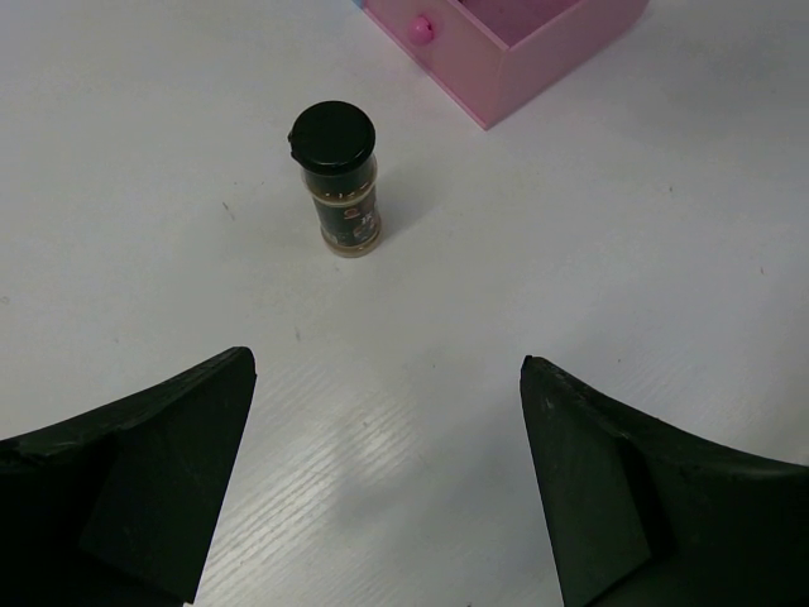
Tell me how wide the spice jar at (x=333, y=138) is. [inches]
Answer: ~1.4 inches
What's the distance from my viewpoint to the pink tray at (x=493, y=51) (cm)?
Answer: ~29.5 centimetres
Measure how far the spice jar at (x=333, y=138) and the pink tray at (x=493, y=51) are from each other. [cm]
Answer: ~13.0 centimetres
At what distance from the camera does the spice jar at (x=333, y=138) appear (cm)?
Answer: ~23.3 centimetres
